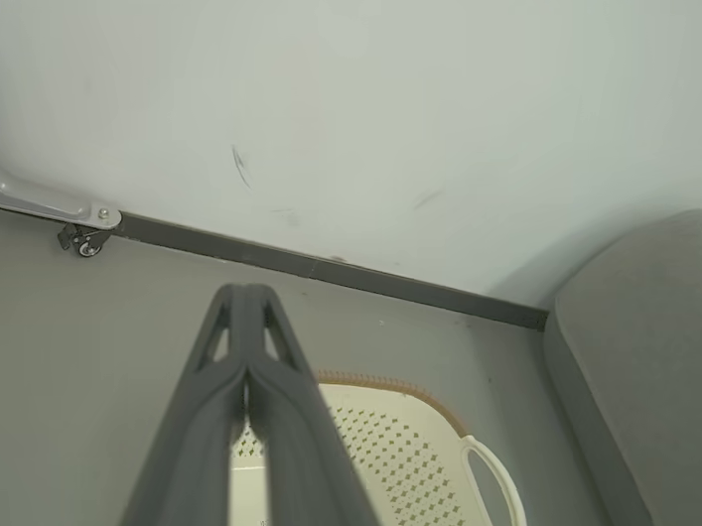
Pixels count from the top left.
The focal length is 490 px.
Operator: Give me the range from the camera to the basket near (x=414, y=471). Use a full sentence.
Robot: Relative to the camera, the basket near (x=414, y=471) sits at a depth of 53.5 centimeters.
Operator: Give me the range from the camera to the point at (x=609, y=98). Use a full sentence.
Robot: Relative to the camera, the point at (x=609, y=98) sits at a depth of 60.1 centimeters.
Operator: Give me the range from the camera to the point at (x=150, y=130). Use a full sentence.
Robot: Relative to the camera, the point at (x=150, y=130) sits at a depth of 57.0 centimeters.
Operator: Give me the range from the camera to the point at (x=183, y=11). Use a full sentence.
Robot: Relative to the camera, the point at (x=183, y=11) sits at a depth of 47.4 centimeters.
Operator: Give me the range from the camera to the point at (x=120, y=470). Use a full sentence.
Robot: Relative to the camera, the point at (x=120, y=470) sits at a depth of 47.9 centimeters.
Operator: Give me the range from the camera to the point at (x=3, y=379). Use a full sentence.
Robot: Relative to the camera, the point at (x=3, y=379) sits at a depth of 48.3 centimeters.
